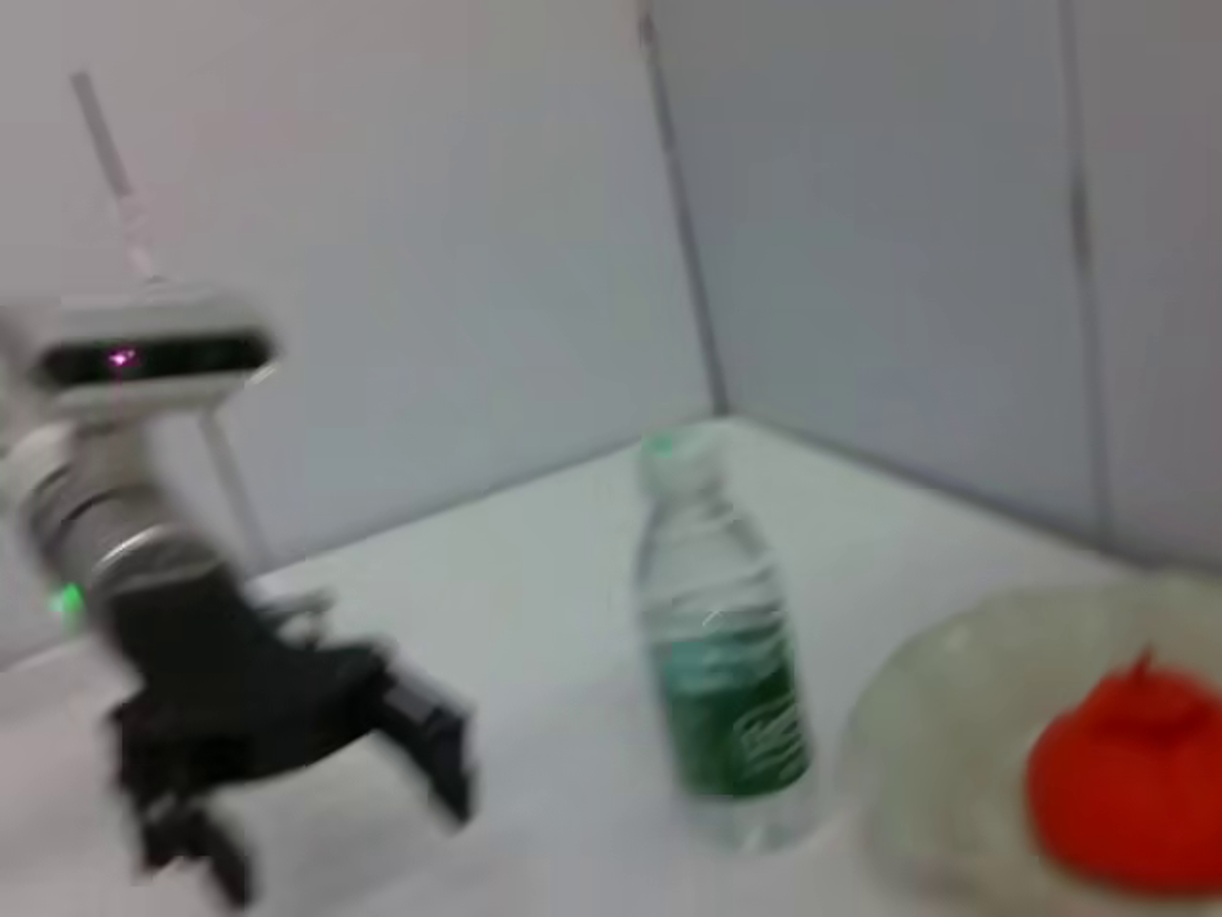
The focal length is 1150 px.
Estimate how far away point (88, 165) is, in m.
0.747
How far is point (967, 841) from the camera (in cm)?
44.7
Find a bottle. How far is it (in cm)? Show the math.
Location: (711, 593)
Opposite edges: (649, 655), (788, 627)
Apparent size = sqrt((788 - 649)^2 + (655 - 627)^2) = 142 px
True size ≈ 5.6 cm
Depth = focal length * true size / apparent size = 1150 * 5.6 / 142 = 45.4 cm
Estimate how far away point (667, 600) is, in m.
0.449
